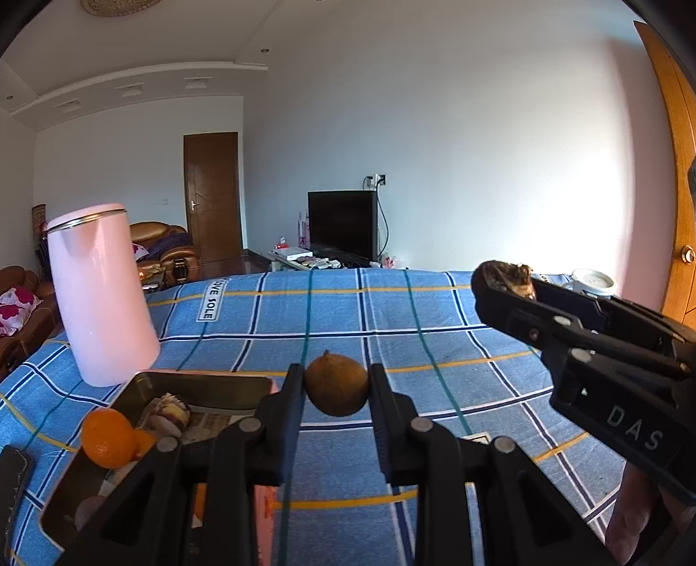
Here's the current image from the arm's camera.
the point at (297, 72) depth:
225.9 cm.
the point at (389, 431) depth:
7.4 cm.
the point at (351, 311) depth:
39.8 cm.
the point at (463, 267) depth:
139.7 cm.
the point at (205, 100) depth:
318.8 cm.
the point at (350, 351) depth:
33.9 cm.
